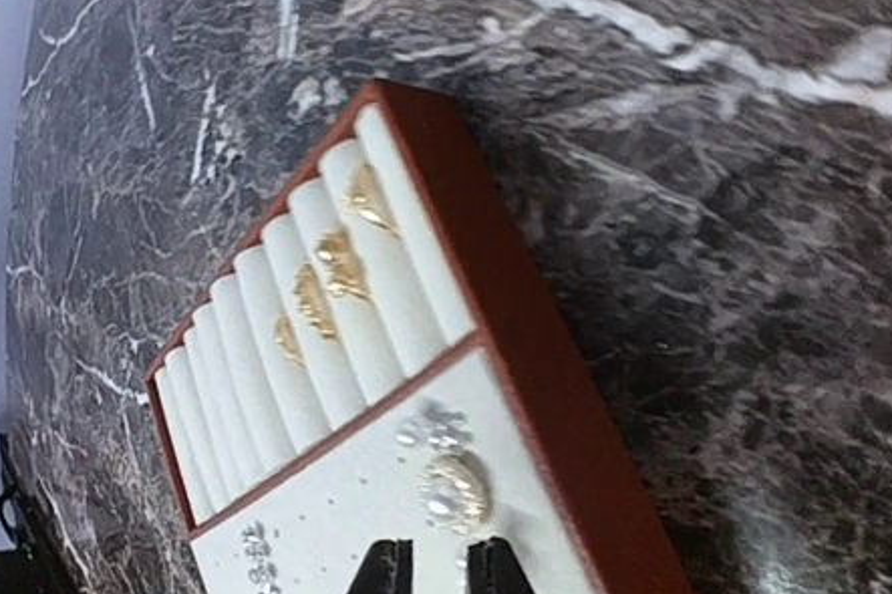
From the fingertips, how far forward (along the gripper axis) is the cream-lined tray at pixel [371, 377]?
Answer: 5.3 cm
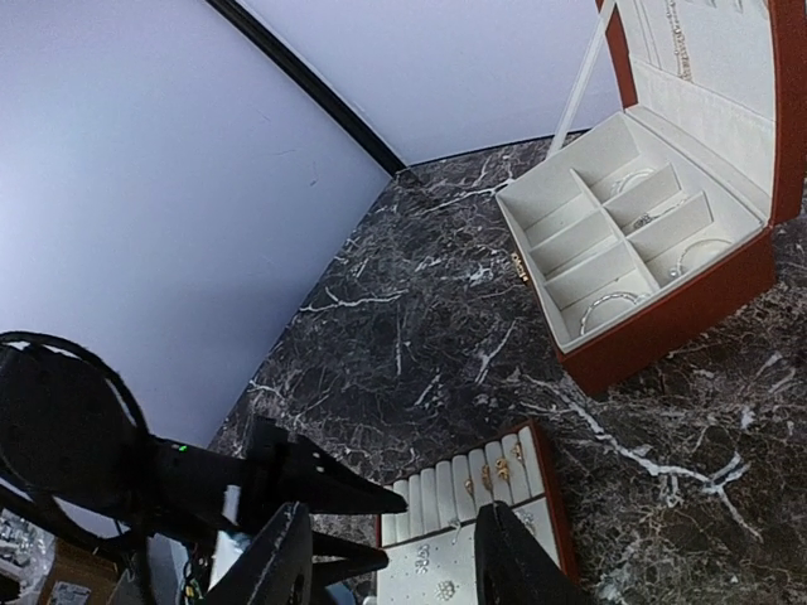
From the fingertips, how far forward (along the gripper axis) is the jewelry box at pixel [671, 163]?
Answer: 27.8 cm
